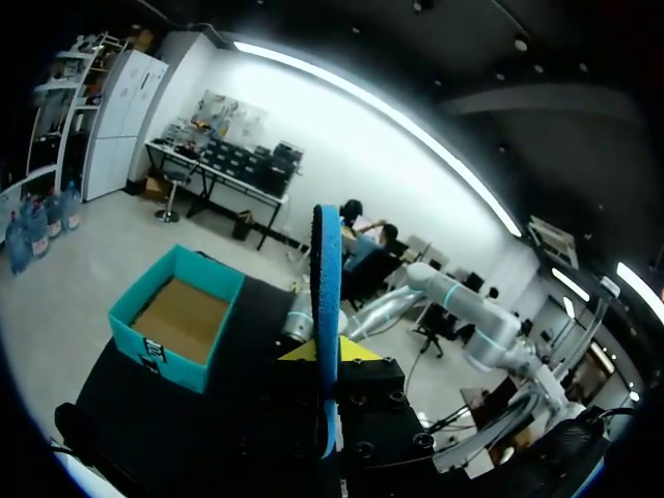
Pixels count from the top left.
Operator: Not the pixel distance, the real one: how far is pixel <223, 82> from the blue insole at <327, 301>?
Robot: roughly 3.72 m
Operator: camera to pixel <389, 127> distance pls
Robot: Looks like 2.77 m.
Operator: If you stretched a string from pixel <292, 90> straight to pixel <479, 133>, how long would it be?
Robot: Straight line: 2.92 m.
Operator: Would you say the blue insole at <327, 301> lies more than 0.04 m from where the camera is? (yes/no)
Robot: Yes.
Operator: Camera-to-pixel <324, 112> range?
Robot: It's about 2.61 m away.
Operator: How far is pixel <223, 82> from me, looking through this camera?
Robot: The depth is 2.20 m.
